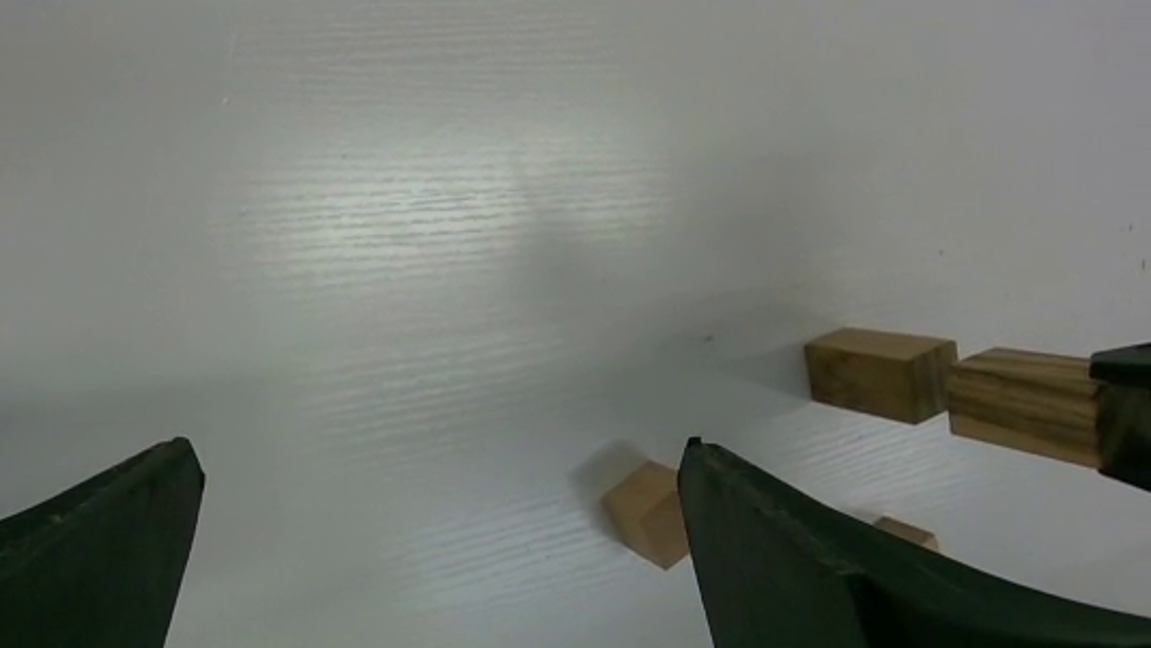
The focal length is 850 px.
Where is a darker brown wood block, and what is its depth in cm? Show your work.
Pixel: (874, 373)
Opposite edges: (873, 414), (883, 333)
Span in the image = sqrt((883 - 873)^2 + (414 - 333)^2) = 82 px
True span: about 3.7 cm
Depth = focal length * true span / span in the image = 850 * 3.7 / 82 = 38.4 cm
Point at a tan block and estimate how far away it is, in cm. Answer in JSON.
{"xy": [644, 502], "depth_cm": 34.9}
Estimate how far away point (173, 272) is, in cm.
29.0
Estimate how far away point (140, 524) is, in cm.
12.2
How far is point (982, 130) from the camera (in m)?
0.429
